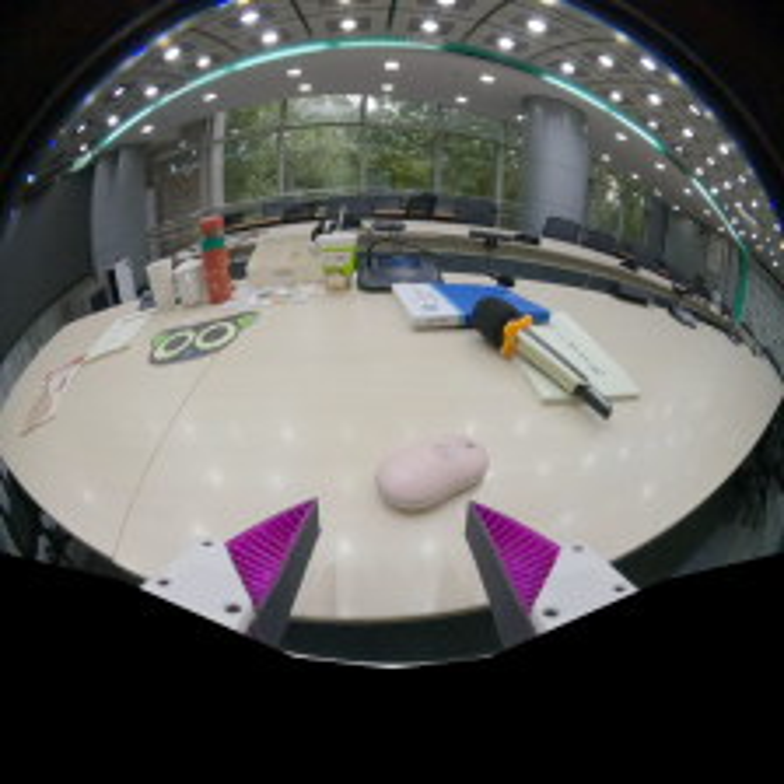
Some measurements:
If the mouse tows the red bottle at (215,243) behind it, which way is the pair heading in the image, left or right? right
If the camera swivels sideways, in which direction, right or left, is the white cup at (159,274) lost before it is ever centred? right
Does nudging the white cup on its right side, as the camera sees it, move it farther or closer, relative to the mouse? farther
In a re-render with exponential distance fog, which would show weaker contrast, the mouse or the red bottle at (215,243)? the red bottle
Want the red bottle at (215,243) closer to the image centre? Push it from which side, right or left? left
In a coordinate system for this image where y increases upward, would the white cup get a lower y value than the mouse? no
